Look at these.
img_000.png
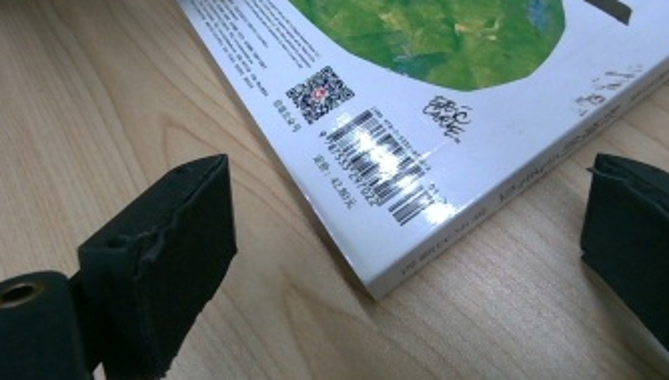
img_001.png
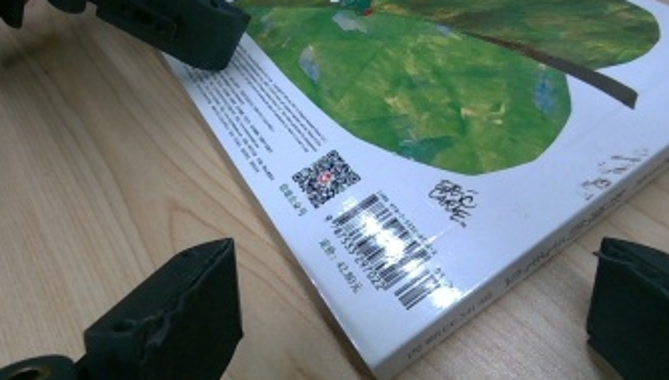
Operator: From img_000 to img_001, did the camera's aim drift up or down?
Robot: Up.
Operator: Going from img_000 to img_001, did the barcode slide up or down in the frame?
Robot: Down.
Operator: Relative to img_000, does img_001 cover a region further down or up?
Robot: Up.
